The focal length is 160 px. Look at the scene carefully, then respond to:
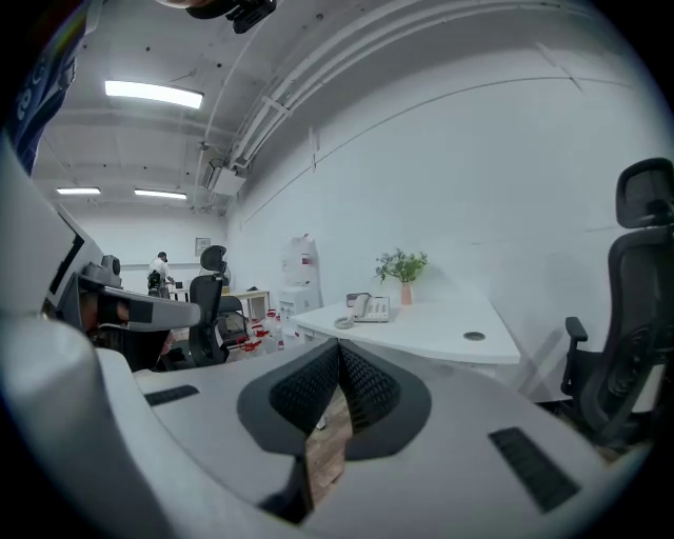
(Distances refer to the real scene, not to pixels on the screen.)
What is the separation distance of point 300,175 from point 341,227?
39.59 inches

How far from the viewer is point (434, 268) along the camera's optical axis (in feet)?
2.82

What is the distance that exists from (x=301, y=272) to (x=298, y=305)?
1.029 feet

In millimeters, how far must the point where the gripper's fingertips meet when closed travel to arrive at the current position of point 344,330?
519

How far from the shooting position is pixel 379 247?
3.637ft

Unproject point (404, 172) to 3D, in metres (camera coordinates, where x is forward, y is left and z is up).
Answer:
(0.957, -0.465, 0.631)

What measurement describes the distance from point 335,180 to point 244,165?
2057mm

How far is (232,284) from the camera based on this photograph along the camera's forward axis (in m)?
4.18

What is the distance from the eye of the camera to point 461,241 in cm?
75.1

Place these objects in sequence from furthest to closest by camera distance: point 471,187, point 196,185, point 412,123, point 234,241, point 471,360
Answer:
point 234,241, point 196,185, point 412,123, point 471,187, point 471,360

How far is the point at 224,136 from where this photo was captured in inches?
81.45

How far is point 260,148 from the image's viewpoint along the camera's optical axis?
2.74 metres

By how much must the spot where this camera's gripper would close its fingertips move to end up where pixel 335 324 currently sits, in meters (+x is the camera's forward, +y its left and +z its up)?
(0.511, 0.000, -0.192)

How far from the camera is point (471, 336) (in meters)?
0.37

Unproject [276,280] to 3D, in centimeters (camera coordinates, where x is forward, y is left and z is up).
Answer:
(218.4, 86.6, -23.8)

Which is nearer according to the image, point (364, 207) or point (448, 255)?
point (448, 255)

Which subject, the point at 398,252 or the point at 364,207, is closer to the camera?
the point at 398,252

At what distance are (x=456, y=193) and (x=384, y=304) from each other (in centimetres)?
76.4

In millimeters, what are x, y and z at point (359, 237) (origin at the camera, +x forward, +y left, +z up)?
(1226, -176, 208)

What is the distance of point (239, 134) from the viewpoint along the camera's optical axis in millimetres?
2011

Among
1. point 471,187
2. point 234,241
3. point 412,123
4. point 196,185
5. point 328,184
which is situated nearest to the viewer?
point 471,187

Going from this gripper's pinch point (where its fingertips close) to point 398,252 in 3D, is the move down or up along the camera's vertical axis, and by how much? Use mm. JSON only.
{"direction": "up", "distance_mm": 120}

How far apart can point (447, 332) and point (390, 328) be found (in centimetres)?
19.8

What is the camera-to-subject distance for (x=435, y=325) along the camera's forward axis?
50.7 centimetres

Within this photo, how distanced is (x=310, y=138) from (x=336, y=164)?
679 mm

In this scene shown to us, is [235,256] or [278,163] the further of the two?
[235,256]

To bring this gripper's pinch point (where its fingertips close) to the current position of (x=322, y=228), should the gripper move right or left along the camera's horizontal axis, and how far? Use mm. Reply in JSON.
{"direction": "left", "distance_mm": 131}
